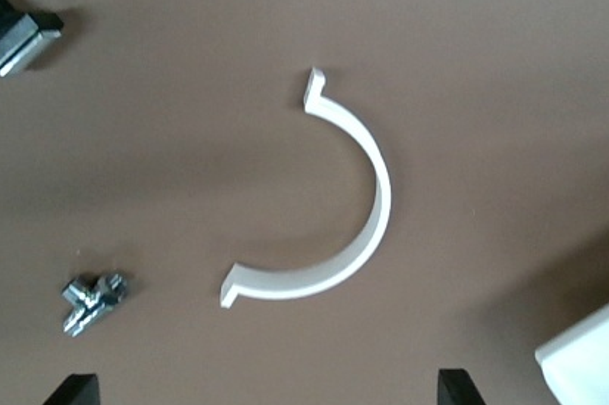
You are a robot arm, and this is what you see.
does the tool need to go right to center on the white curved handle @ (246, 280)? No.
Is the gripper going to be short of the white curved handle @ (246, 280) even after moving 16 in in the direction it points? No.
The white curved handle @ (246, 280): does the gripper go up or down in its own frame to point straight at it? Down.
